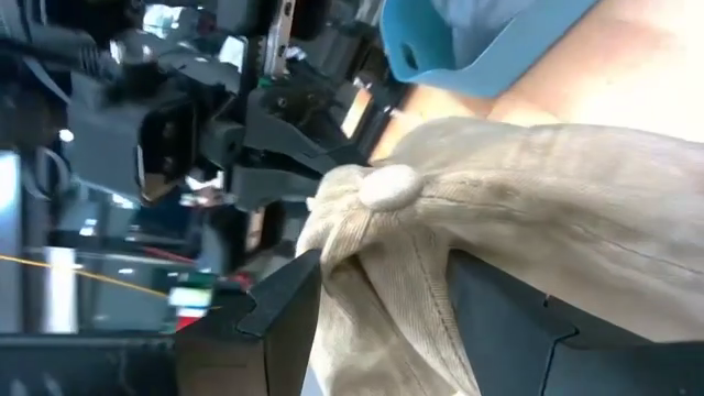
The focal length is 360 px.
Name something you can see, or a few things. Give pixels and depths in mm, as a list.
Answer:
- top button (385, 187): 101 mm

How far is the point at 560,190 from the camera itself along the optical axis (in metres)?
0.10

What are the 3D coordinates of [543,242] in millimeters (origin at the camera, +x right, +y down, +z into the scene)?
(57, 13, 108)

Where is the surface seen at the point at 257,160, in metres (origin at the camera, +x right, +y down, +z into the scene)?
(-0.058, -0.025, 0.212)

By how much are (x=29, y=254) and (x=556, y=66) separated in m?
4.21

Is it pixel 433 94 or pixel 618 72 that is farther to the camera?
pixel 433 94

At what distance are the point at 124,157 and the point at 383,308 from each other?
5.60 inches

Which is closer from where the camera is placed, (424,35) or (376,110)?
(424,35)

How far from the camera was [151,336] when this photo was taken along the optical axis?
36mm

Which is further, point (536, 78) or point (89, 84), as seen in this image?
point (536, 78)

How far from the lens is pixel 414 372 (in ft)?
0.36

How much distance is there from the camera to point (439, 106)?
0.52 metres

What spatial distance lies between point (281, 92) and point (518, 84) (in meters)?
0.32

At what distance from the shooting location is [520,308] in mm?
66

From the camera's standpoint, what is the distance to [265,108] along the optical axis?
19.1cm

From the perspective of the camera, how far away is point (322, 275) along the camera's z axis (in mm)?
83

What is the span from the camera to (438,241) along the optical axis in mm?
104

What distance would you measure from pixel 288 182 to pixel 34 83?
0.436 feet
